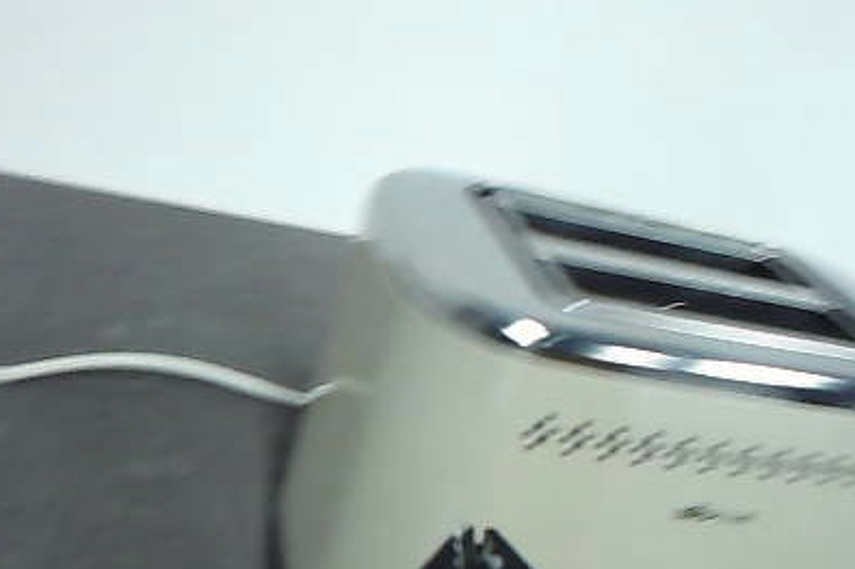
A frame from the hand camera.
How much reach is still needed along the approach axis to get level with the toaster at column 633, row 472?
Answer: 0.179 m.
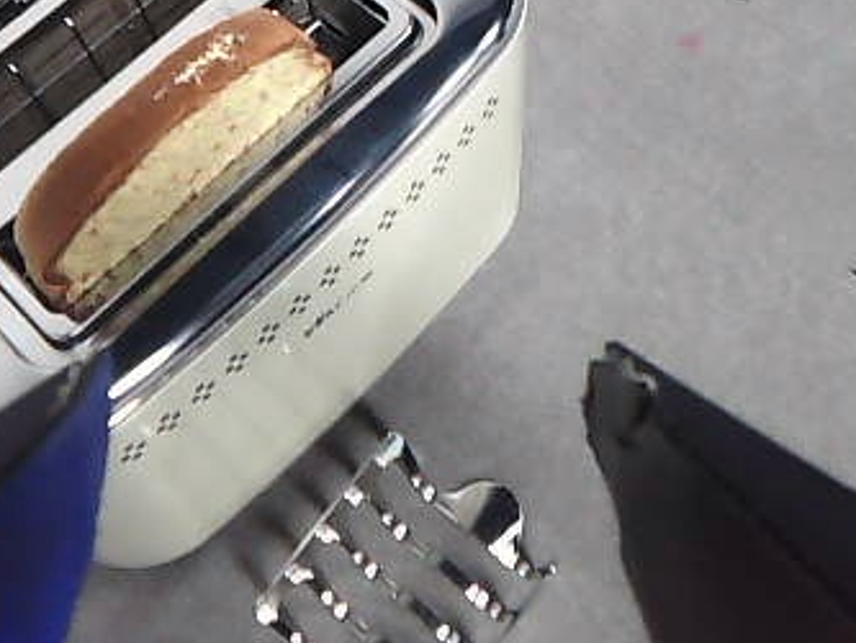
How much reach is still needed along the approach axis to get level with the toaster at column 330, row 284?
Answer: 0.223 m.
